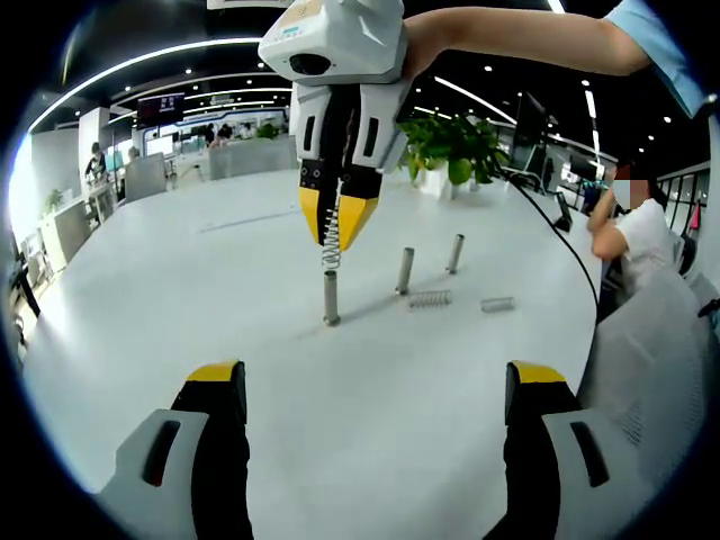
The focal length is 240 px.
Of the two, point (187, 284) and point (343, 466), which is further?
point (187, 284)

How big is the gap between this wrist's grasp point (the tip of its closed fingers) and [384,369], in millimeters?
78

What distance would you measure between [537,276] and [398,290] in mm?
267

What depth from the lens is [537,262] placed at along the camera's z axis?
1.278 feet

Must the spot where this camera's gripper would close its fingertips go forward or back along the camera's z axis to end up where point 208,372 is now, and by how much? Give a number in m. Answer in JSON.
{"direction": "back", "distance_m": 0.039}

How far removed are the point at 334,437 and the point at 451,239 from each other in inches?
15.63

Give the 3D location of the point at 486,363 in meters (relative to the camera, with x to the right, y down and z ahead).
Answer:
(0.110, 0.096, 0.192)

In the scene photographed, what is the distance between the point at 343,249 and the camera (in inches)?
6.99

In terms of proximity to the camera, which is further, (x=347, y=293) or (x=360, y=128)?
(x=347, y=293)

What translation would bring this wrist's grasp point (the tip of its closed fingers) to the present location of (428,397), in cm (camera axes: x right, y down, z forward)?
(4.3, 4.8, 4.8)

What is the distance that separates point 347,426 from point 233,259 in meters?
0.283

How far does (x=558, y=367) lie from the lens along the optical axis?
0.585ft

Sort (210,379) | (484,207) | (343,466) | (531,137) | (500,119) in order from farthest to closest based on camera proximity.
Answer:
(500,119) > (531,137) > (484,207) > (343,466) > (210,379)

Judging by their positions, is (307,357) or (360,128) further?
(307,357)

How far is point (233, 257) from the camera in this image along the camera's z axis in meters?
0.320

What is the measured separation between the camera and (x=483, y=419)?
0.142 meters

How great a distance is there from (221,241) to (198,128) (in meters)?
5.908

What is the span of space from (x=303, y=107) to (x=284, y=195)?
0.518 meters

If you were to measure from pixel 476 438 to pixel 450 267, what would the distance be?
0.238 meters

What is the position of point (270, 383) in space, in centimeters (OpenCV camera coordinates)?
(-7.9, 9.6, 16.1)

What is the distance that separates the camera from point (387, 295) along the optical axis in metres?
0.276

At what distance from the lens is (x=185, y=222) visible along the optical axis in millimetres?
428

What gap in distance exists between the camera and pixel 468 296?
0.934ft

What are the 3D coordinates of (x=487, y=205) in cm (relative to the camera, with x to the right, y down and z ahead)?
(41.3, -20.1, 74.7)

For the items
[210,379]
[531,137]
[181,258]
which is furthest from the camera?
[531,137]

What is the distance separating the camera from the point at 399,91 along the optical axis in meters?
0.118

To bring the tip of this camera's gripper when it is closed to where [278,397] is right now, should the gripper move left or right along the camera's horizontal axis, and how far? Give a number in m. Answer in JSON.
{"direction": "left", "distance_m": 0.073}
